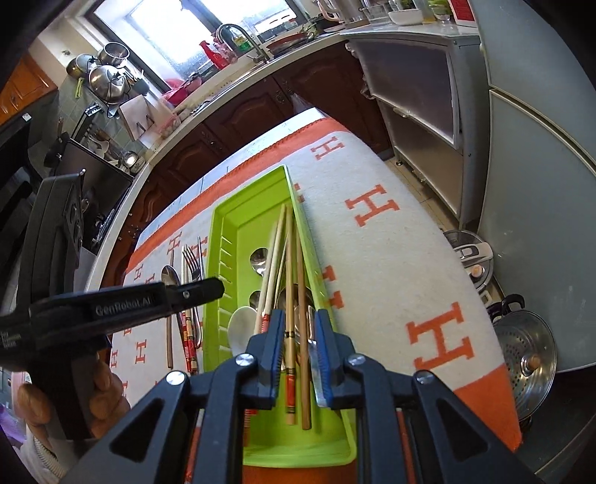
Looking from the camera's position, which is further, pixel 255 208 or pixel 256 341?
pixel 255 208

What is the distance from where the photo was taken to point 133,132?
0.83 metres

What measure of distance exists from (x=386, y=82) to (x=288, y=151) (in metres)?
0.62

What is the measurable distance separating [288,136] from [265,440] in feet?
1.56

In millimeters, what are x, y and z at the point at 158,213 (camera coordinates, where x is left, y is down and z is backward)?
(626, -191, -865)

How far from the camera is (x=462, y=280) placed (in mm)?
148

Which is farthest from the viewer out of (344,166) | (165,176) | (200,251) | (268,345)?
(165,176)

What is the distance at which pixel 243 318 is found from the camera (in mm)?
212

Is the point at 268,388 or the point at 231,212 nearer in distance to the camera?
the point at 268,388

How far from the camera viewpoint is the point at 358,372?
7.2 cm

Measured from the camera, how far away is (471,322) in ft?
0.42

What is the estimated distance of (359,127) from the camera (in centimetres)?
96.2

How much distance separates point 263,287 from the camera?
216mm

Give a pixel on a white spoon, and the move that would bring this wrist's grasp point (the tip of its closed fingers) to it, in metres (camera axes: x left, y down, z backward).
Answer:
[242, 328], offset (0.056, 0.033, -0.079)

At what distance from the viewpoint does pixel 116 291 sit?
8.1cm

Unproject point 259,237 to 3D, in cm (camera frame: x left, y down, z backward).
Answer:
(5.1, -2.5, -28.7)

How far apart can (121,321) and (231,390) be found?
0.07 meters

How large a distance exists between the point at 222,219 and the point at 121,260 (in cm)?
59.7
